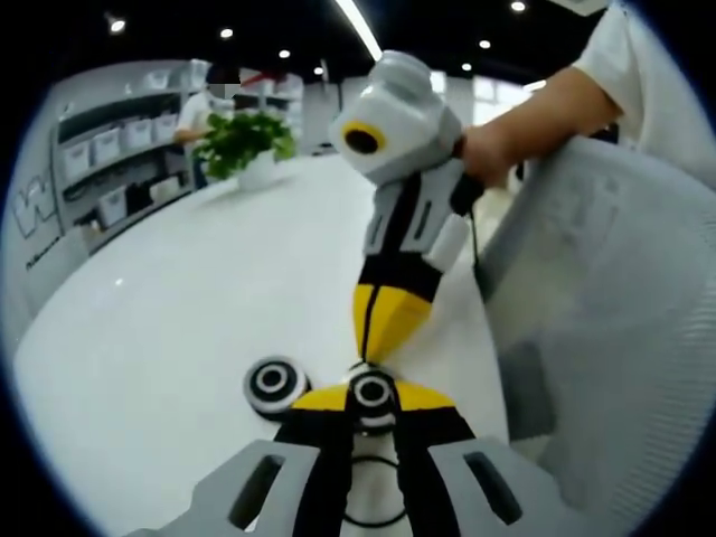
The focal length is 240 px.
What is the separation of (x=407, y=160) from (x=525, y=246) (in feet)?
0.54

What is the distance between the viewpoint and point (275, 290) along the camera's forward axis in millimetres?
236

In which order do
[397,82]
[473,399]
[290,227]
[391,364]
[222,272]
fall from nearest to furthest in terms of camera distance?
[397,82], [473,399], [391,364], [222,272], [290,227]

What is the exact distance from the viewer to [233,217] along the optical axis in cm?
47.3

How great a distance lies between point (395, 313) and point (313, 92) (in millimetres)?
5465

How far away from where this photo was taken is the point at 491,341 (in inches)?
6.57

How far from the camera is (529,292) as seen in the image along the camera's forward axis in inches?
7.51

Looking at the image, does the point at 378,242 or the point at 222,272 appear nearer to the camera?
the point at 378,242

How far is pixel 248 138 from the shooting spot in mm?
571

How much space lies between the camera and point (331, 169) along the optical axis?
950 millimetres

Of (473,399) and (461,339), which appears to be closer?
(473,399)

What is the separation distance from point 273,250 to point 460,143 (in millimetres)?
268

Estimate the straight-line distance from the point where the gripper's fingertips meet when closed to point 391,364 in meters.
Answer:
0.04

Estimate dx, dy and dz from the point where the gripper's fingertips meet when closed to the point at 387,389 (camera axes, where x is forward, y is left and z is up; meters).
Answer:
(0.007, -0.009, -0.005)

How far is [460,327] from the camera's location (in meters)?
0.18

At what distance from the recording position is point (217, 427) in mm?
111

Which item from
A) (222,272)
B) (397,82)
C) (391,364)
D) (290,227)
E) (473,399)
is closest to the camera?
(397,82)

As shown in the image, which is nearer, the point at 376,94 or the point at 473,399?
the point at 376,94

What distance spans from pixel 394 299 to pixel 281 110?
4.37 m

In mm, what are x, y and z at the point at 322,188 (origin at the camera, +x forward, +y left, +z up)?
(619, 118, 242)

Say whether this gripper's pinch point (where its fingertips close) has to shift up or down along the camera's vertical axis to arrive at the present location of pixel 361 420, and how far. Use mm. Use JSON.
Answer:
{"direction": "down", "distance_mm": 19}

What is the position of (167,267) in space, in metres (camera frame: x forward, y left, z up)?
(0.297, 0.332, 0.014)

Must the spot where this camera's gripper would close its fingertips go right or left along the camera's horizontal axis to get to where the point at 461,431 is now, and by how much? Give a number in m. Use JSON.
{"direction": "right", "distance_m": 0.028}

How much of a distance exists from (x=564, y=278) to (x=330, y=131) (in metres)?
0.22

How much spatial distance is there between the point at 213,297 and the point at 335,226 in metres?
0.22

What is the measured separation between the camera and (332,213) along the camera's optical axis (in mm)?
433

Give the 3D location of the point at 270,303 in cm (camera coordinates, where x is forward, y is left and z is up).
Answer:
(21.8, 9.3, -2.7)
